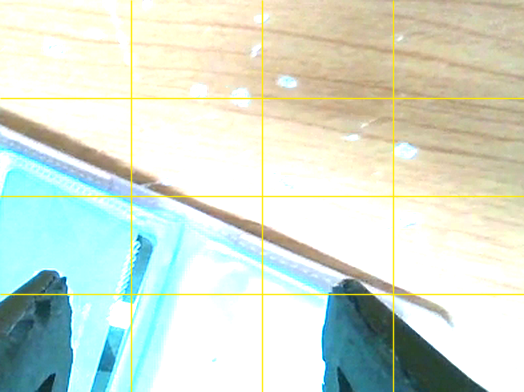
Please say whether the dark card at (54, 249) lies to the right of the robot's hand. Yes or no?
no
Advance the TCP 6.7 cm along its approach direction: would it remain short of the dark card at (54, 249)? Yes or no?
no
